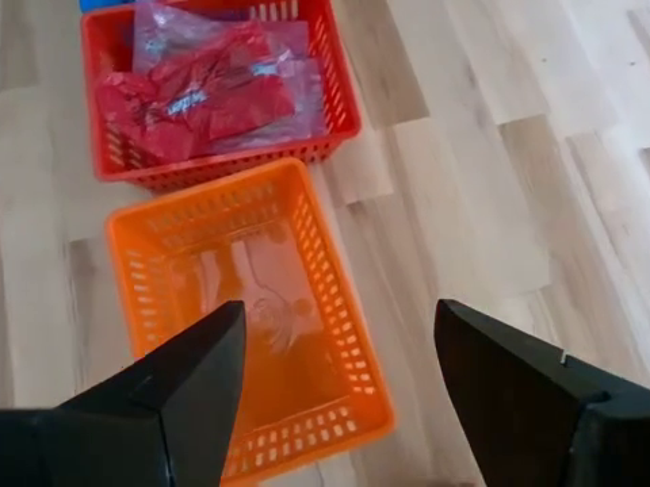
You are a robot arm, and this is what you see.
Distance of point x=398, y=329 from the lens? Looks like 28.1 centimeters.
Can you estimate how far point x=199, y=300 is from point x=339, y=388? Around 10.3 centimeters, point to point.
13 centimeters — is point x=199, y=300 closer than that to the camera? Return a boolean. false
